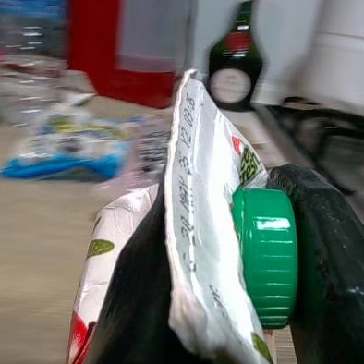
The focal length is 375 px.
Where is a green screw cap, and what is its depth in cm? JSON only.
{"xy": [266, 258], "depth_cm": 6.7}
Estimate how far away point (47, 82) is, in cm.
34.8
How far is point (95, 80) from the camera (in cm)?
45.5
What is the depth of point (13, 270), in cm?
16.6
